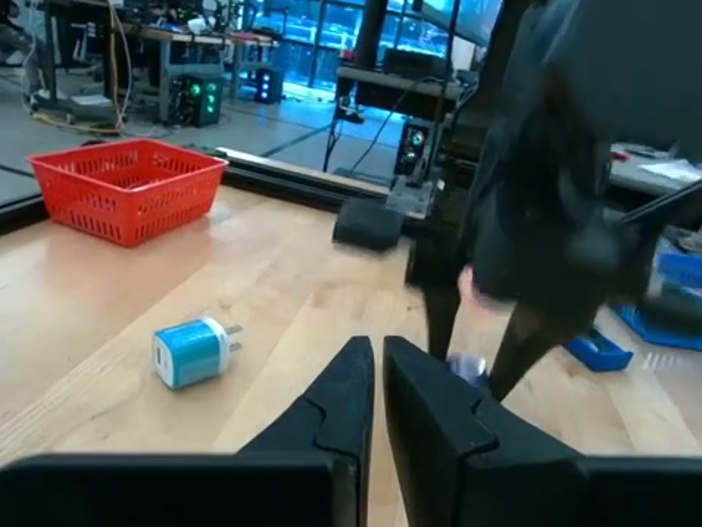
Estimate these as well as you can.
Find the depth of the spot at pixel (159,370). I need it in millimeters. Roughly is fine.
The depth is 260 mm.
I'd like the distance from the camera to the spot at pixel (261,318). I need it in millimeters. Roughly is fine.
Roughly 343 mm from the viewpoint.
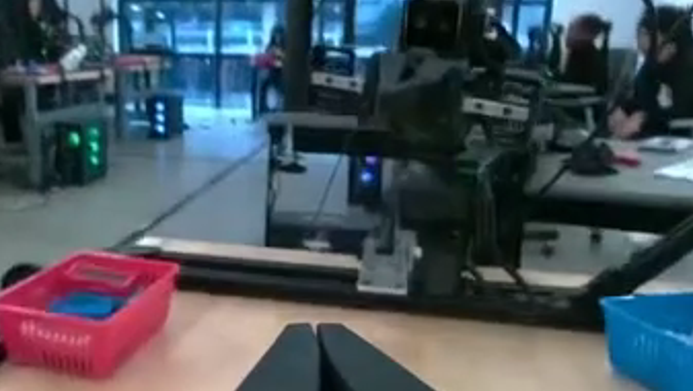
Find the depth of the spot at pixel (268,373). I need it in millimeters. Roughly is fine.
The depth is 83 mm.
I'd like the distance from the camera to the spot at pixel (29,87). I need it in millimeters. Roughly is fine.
Roughly 4077 mm from the viewpoint.
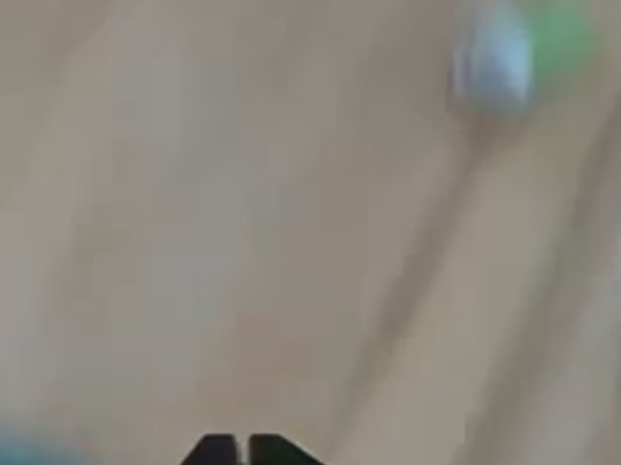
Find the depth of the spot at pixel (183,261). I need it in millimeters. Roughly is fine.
The depth is 285 mm.
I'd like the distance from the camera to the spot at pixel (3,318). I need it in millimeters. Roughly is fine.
Roughly 261 mm from the viewpoint.
